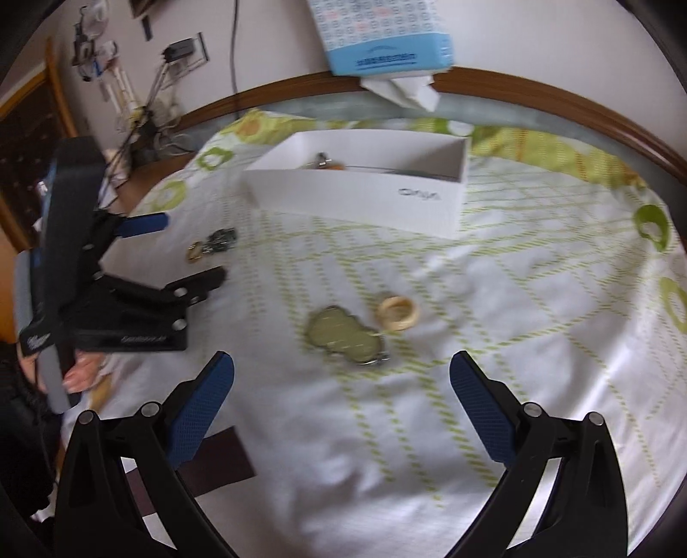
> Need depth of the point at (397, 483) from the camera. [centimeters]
around 8.5 centimetres
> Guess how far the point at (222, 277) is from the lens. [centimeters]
around 18.3 centimetres
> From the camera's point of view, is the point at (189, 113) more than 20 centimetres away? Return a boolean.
true
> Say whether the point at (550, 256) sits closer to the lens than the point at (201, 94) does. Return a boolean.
true
